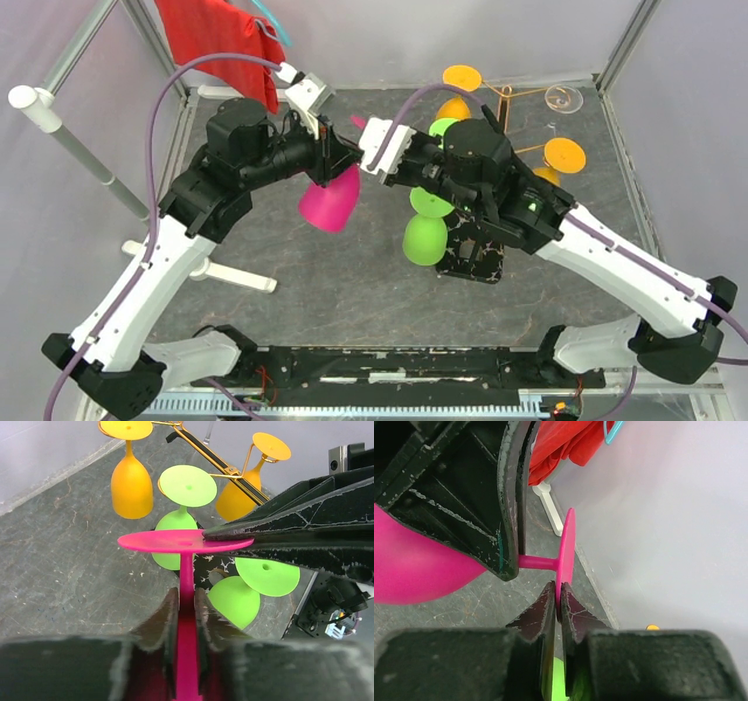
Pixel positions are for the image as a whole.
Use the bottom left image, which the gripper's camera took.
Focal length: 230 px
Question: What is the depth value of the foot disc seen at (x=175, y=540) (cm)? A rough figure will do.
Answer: Approx. 13 cm

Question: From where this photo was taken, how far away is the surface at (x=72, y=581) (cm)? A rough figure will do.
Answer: Approx. 50 cm

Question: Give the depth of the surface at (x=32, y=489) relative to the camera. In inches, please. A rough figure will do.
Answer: Approx. 22 in

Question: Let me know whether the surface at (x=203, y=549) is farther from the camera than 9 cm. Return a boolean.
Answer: True

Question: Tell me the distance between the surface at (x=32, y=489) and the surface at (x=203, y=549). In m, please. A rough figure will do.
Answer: Approx. 0.64 m

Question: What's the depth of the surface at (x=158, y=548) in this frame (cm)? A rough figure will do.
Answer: Approx. 11 cm

